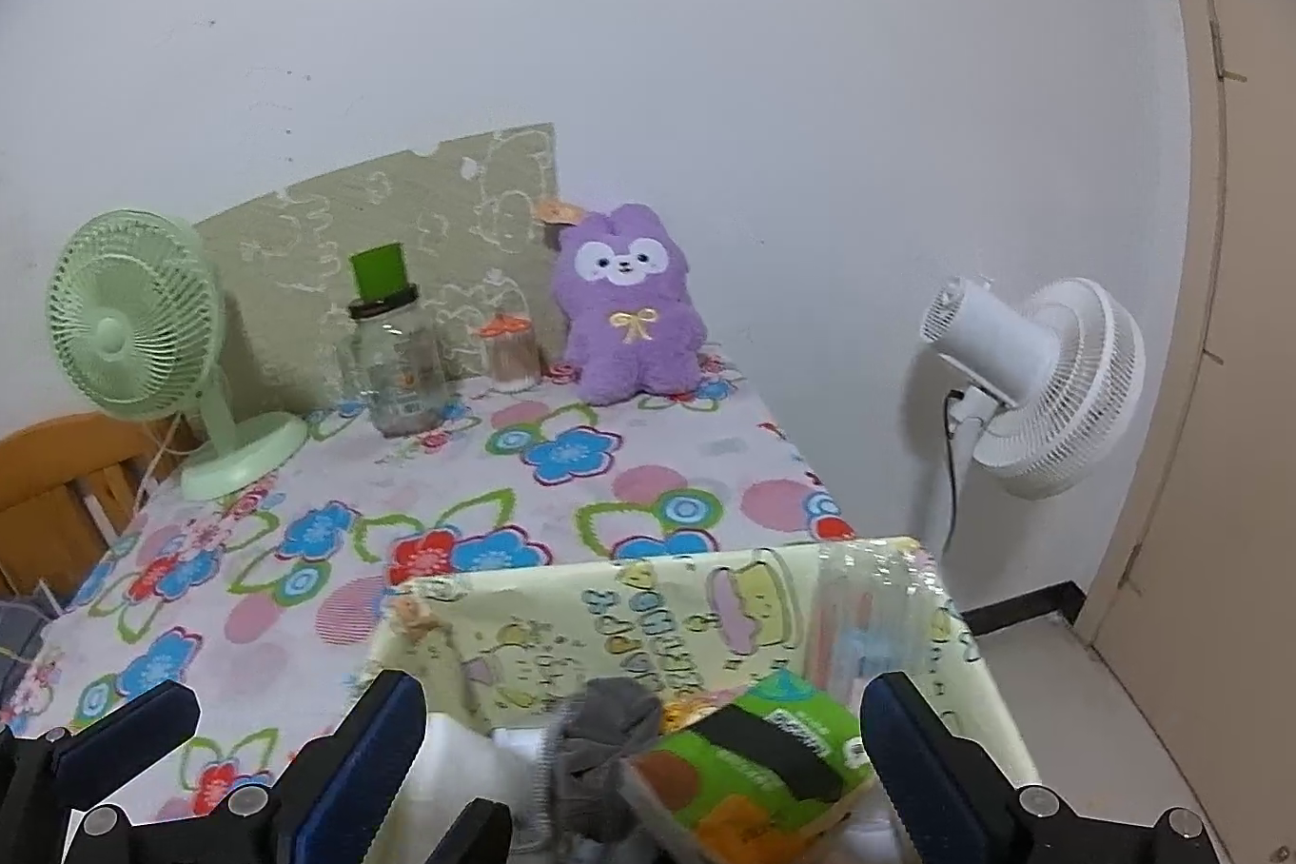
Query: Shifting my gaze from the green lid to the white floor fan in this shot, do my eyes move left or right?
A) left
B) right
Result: B
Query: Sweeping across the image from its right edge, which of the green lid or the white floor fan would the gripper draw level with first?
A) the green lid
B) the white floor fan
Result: B
